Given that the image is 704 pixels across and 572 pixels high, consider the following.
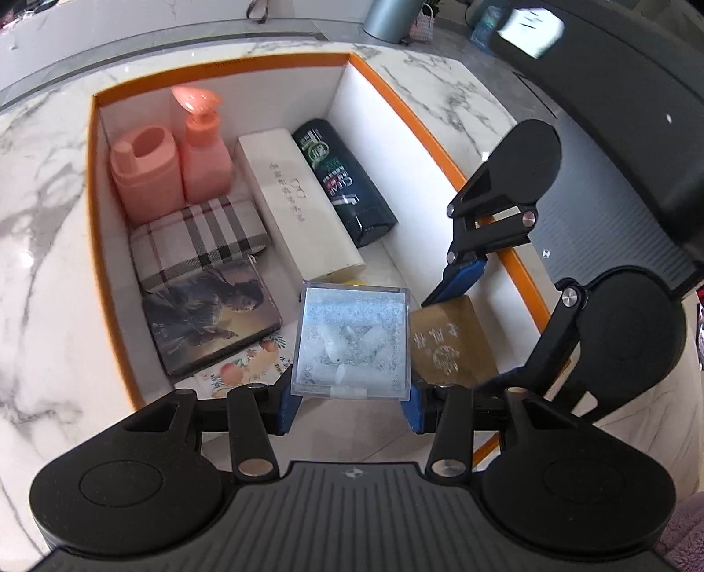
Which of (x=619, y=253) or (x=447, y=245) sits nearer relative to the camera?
(x=619, y=253)

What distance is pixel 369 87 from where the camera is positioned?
0.22 m

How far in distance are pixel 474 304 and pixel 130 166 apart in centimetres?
24.5

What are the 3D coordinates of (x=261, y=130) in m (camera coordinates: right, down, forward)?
(-0.081, -0.145, 0.258)

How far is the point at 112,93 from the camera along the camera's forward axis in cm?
14.2

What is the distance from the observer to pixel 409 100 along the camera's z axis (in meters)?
0.41

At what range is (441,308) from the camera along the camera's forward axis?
0.618ft

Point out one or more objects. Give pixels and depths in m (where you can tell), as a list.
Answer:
- dark bottle [346, 183]: 0.262 m
- plaid case [198, 240]: 0.213 m
- marble bench [40, 247]
- cream carton [299, 207]: 0.240 m
- orange-rimmed box [445, 156]: 0.195 m
- clear plastic box [352, 341]

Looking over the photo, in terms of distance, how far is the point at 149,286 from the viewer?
0.631 ft

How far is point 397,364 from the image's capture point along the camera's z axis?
0.12 m

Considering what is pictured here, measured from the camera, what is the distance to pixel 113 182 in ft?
0.56

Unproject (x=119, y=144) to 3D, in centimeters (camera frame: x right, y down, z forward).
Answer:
(-14.2, -9.1, 14.9)

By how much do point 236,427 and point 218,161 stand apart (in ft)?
0.68

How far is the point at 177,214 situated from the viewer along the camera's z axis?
21.7cm

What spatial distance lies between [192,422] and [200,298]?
0.452 ft

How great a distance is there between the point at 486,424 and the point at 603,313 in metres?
0.06

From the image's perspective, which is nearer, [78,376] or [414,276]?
[78,376]
